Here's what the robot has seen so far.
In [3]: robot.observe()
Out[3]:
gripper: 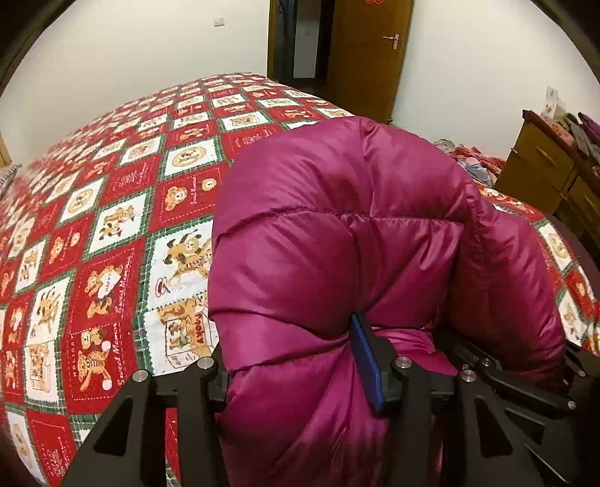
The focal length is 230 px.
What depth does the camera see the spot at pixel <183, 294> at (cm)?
15.1 centimeters
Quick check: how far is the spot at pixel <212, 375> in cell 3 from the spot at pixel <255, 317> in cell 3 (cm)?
2.7 centimeters
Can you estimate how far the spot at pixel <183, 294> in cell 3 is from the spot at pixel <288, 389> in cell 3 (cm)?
11.4 centimeters
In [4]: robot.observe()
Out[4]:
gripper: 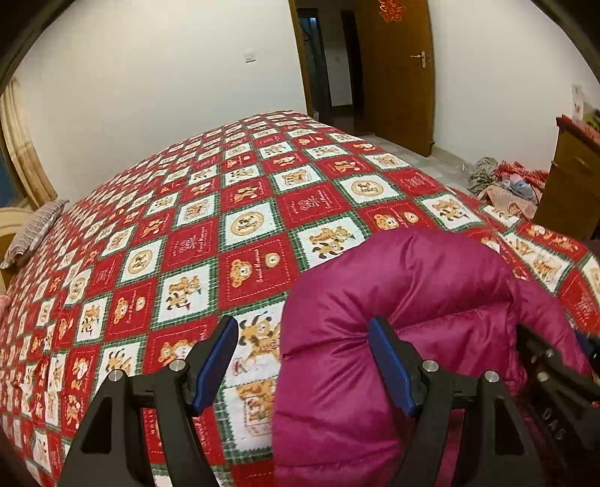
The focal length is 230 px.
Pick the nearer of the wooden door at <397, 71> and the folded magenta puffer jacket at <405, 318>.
the folded magenta puffer jacket
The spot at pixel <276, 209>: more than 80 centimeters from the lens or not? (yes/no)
no
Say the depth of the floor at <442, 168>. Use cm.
158.1 centimeters
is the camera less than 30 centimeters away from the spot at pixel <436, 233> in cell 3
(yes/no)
yes
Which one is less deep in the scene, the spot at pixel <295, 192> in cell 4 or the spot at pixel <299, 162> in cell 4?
the spot at pixel <295, 192> in cell 4
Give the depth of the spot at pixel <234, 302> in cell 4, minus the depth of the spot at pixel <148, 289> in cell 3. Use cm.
7.8 centimeters
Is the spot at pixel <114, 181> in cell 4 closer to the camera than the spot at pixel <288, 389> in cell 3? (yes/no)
no
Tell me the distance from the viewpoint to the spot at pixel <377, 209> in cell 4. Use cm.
30.5 centimeters
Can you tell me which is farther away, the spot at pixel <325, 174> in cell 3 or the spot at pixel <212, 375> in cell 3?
the spot at pixel <325, 174> in cell 3
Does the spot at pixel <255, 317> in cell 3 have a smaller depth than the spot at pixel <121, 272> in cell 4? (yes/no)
yes
